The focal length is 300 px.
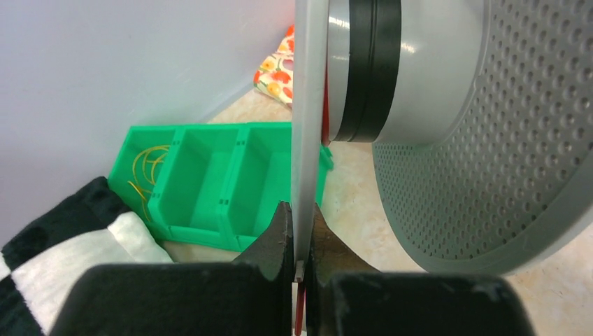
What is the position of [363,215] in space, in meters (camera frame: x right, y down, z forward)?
(0.085, 0.066, 0.415)

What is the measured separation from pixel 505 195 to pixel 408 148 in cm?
6.0

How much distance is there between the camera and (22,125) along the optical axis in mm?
466

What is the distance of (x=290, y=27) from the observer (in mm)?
579

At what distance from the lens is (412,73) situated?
0.362ft

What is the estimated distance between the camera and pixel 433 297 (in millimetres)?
31

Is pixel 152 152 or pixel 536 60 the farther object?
pixel 152 152

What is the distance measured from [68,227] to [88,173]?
0.215m

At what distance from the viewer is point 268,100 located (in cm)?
56.0

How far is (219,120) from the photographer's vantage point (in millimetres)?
582

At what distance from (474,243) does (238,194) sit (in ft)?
1.137

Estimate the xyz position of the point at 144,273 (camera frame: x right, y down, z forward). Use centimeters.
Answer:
(-1.7, 1.2, 3.3)

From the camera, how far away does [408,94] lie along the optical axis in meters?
0.114

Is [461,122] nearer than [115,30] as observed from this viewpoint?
Yes

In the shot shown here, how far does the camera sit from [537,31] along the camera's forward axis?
3.27 inches

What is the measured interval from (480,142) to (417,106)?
0.087ft

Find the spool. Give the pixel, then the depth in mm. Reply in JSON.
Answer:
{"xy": [419, 126], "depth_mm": 122}
